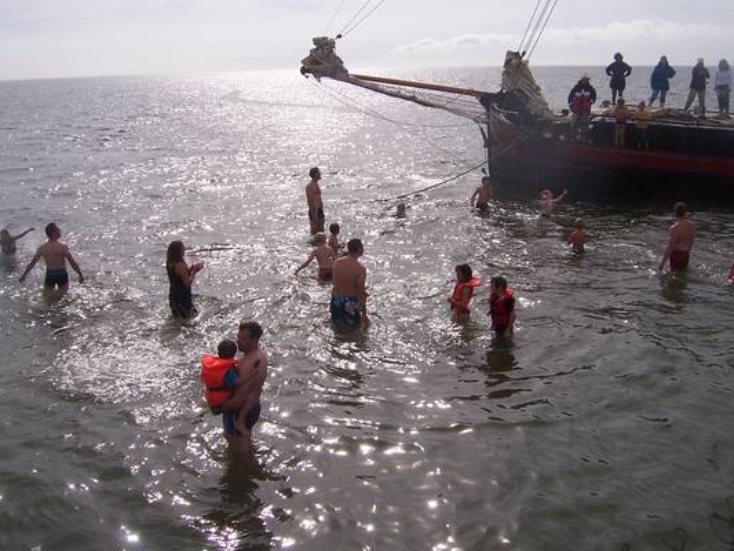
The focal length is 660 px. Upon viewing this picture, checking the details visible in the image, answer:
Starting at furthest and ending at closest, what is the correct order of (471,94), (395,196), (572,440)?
(395,196)
(471,94)
(572,440)

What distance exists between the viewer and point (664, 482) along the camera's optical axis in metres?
6.60

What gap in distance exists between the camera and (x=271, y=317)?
11.4 metres

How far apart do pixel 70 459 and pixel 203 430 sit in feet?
4.59

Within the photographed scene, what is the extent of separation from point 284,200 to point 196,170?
1093cm

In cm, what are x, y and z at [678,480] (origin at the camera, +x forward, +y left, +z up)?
(664, -311, -204)

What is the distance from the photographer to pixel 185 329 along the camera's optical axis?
10688 mm

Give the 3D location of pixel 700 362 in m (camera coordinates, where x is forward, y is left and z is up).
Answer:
(9.29, -4.65, -1.22)

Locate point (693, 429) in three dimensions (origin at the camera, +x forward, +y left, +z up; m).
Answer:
(7.60, -3.72, -1.75)

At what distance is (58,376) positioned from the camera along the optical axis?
910 centimetres

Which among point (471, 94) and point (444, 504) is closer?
point (444, 504)

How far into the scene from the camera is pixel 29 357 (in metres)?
9.82

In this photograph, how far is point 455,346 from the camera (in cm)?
986

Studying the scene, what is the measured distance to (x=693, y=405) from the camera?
812cm

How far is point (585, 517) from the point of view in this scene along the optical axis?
612 cm

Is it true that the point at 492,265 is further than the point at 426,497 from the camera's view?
Yes

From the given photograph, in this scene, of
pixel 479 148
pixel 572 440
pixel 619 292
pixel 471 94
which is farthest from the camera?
pixel 479 148

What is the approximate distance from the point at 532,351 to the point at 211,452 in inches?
192

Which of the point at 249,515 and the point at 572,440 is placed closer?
the point at 249,515

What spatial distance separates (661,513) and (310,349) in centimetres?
528

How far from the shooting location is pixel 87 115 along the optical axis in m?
79.5

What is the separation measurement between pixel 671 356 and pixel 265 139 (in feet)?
149

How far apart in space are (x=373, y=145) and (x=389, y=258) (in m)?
32.7
